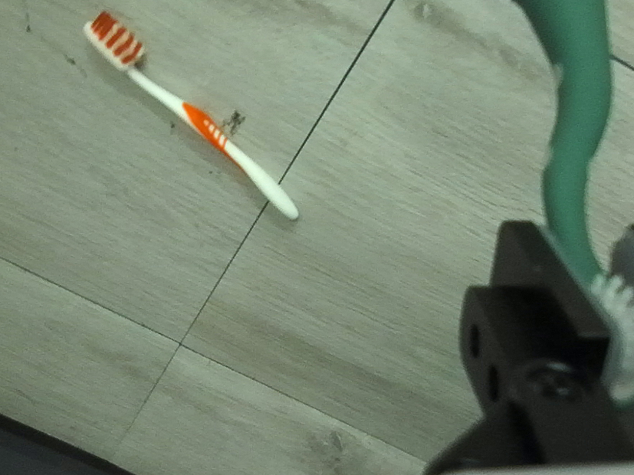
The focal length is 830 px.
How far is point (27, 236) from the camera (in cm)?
54.3
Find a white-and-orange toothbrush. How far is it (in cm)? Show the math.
Pixel: (110, 35)
Edge pixels: (93, 20), (292, 219)
Apparent span = √((292 - 93)² + (219 - 20)²) = 281 px
True span ≈ 15.6 cm
Distance = focal length · true span / apparent span = 830 · 15.6 / 281 = 46.1 cm
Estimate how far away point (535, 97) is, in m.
0.425
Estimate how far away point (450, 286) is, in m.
0.508
